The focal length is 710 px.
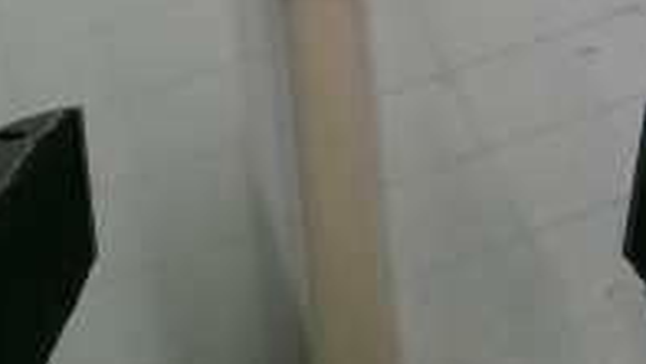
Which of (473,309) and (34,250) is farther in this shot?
(473,309)

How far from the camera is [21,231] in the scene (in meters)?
0.079

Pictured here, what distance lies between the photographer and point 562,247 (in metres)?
0.143

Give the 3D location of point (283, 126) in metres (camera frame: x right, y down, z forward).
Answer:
(-0.009, -0.012, 0.152)

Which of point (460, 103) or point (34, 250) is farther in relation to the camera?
point (460, 103)

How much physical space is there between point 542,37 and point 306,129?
0.183 feet

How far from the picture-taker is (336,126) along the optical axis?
15.0 cm

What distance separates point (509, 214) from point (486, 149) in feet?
0.047

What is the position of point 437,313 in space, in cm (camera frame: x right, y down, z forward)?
(2.2, 2.5, 14.0)

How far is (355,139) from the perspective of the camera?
150 millimetres

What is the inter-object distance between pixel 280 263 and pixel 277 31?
53 mm

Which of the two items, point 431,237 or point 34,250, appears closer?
point 34,250

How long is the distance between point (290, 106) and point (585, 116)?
0.062 metres

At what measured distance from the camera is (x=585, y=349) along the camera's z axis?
0.137 metres

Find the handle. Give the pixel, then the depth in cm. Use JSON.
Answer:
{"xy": [319, 57], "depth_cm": 15.6}

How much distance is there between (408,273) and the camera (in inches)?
5.59

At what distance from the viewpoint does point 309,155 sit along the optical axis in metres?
0.149

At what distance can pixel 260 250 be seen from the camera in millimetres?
144
